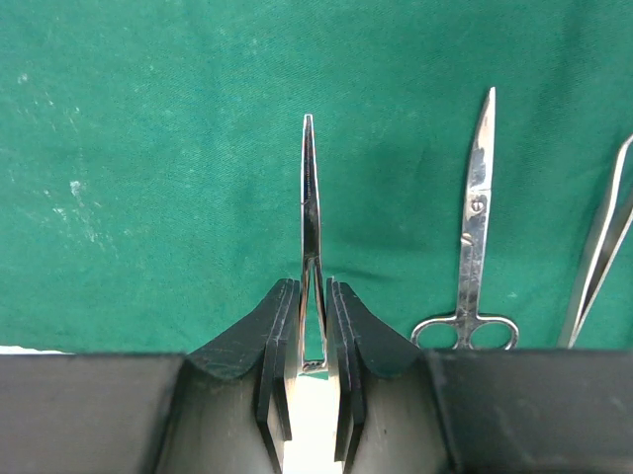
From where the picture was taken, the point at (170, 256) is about 20.0cm away.
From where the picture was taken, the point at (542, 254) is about 16.8cm away.
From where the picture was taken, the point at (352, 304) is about 11.4cm away.
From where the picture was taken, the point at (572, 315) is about 17.9cm away.
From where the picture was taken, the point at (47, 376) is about 3.3cm away.
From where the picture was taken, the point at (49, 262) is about 21.5cm away.
